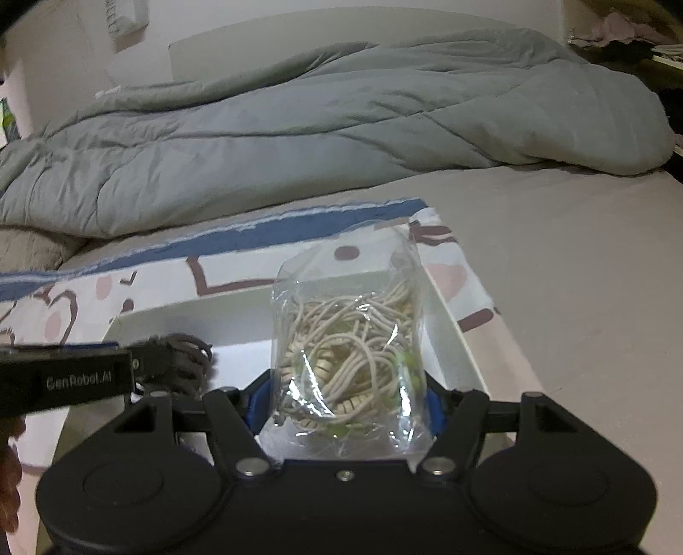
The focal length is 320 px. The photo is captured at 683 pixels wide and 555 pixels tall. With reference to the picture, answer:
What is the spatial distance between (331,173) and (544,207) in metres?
0.33

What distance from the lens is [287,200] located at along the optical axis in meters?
0.47

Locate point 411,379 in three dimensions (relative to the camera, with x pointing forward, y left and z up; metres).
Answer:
(0.115, -0.024, -0.031)

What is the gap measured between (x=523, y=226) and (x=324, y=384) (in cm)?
35.8

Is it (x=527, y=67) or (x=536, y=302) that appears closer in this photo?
(x=536, y=302)

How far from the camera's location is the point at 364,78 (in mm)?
487

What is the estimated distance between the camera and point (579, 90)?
46.6 cm

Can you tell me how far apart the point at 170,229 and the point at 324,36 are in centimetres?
73.0

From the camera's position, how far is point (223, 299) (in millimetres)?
231

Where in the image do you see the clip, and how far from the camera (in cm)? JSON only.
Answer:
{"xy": [179, 358], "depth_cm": 20.5}

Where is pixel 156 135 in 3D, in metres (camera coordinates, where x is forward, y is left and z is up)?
(0.503, 0.392, 0.329)

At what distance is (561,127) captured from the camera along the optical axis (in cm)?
44.7

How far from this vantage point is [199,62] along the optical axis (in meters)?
0.70

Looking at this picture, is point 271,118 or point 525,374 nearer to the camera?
point 525,374

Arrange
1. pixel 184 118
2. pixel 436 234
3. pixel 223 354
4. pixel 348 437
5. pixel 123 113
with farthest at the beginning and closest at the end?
pixel 123 113 > pixel 184 118 > pixel 436 234 > pixel 223 354 > pixel 348 437

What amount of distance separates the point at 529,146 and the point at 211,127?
0.57 m

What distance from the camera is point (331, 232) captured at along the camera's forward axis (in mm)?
353

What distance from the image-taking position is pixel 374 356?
0.12 m
